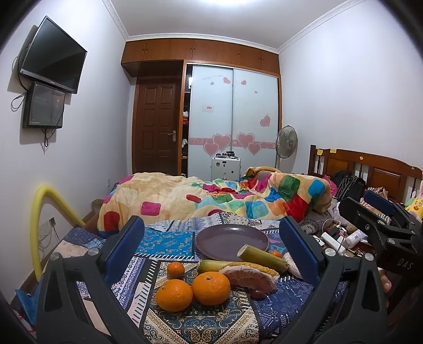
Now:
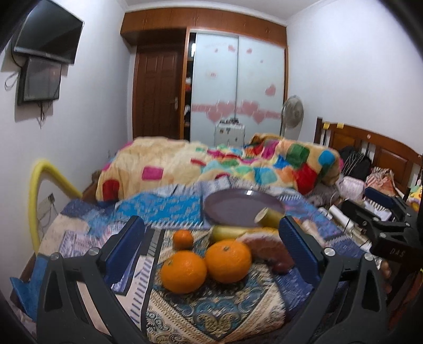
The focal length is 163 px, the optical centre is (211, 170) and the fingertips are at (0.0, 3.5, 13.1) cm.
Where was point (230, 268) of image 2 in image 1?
[211, 294]
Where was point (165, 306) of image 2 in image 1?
[159, 320]
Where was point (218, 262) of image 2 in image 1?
[202, 289]
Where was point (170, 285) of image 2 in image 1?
[163, 305]
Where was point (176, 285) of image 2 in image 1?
[167, 305]
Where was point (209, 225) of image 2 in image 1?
[199, 258]
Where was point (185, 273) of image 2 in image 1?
[175, 296]
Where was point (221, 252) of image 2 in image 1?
[205, 281]
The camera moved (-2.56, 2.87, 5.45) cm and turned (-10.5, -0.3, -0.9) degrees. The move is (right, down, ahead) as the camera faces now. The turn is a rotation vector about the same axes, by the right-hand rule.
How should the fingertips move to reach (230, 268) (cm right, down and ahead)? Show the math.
Same point in image 1: (211, 294)
Lens distortion: too large to triangulate
Depth ~ 17.7 cm
Right of the camera ~ 2.4 cm
Down from the camera ~ 12.3 cm
Offset = (right, down, depth) - fingertips = (2.4, 12.3, 17.7) - (0.0, 3.5, 13.1) = (2.4, 8.8, 4.6) cm
Between the fingers? no
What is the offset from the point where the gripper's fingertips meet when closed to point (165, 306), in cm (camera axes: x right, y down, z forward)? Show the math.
Same point in image 1: (159, 320)
Lens distortion: too large to triangulate
Depth ~ 14.6 cm
Right of the camera ~ -5.8 cm
Down from the camera ~ 17.1 cm
Offset = (right, down, depth) - fingertips = (-5.8, 17.1, 14.6) - (0.0, 3.5, 13.1) = (-5.8, 13.6, 1.5) cm
Between the fingers? no
